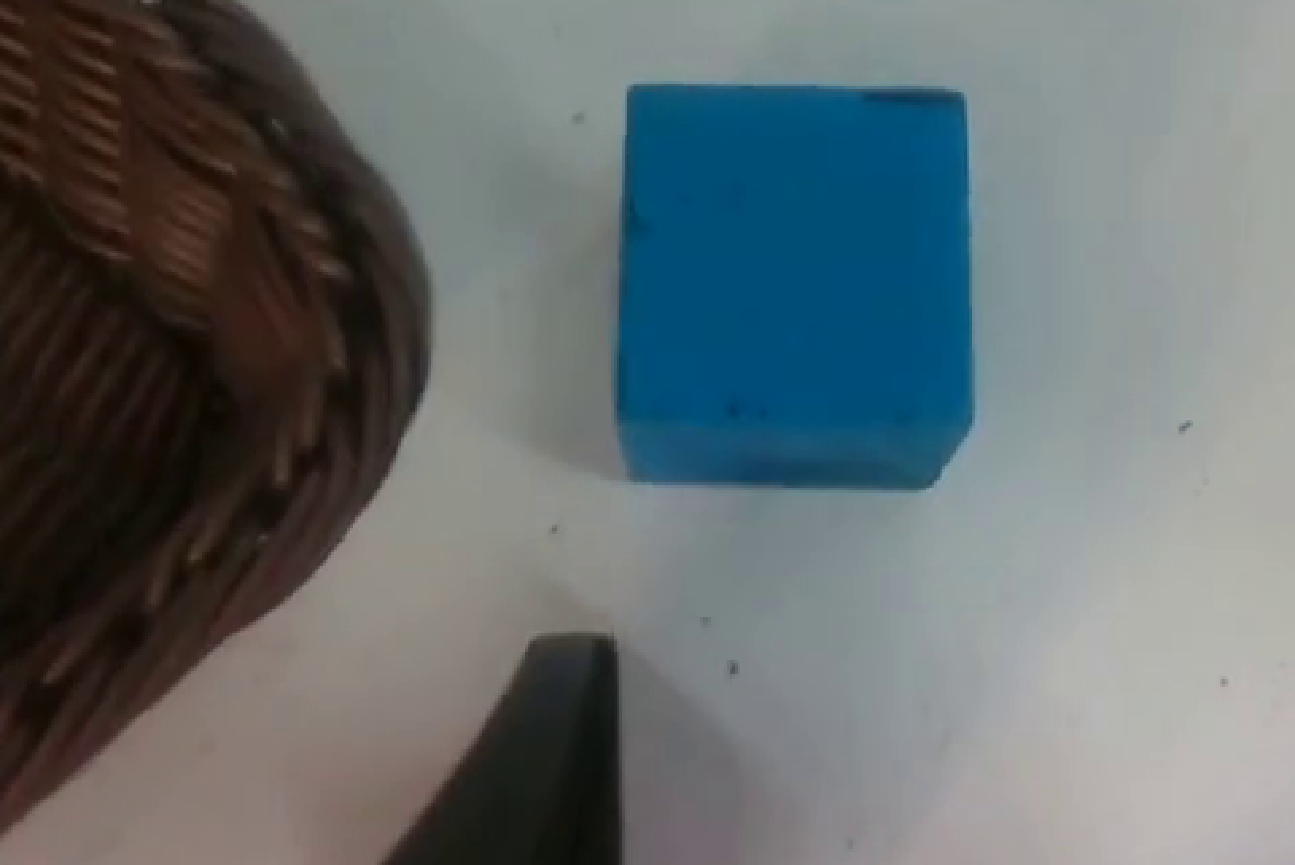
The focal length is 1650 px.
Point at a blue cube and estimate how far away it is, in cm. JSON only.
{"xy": [795, 286], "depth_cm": 22.4}
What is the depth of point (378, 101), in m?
0.289
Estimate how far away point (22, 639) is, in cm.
25.0
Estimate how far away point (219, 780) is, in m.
0.255
